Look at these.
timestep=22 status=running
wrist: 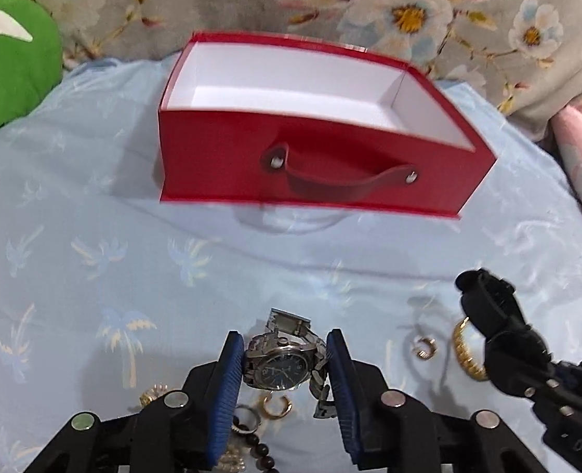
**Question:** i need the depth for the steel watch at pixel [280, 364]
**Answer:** 118 millimetres

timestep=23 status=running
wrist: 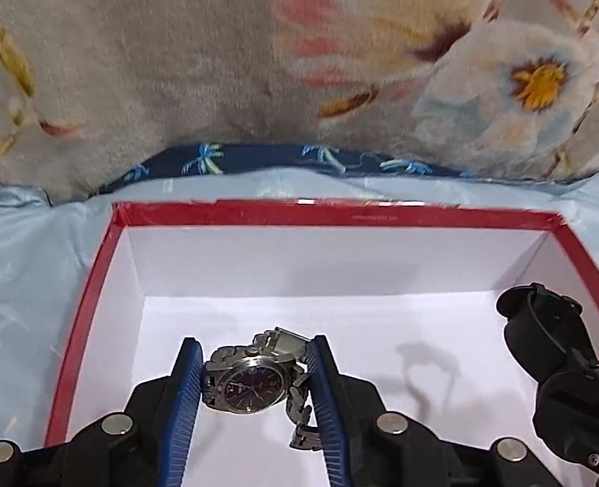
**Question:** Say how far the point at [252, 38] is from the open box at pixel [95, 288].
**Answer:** 214 millimetres

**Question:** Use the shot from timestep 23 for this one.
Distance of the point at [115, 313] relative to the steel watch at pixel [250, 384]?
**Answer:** 138 millimetres

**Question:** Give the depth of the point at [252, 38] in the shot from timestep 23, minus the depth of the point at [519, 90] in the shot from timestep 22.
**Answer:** -279 millimetres

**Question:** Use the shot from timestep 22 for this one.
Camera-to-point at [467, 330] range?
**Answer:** 235 millimetres

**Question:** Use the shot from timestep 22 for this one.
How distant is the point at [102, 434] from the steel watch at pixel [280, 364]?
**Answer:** 74 millimetres

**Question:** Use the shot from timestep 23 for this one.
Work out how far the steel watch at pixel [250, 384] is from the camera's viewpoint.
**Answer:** 118 millimetres

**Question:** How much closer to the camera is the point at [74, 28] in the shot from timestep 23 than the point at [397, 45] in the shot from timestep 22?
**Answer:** 276 millimetres

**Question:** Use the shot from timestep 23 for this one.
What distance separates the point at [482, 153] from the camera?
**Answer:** 398 millimetres

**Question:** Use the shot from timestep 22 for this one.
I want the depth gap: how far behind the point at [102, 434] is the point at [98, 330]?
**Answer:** 122 millimetres

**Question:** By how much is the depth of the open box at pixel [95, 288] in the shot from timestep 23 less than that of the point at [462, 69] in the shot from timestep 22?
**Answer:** 369 millimetres

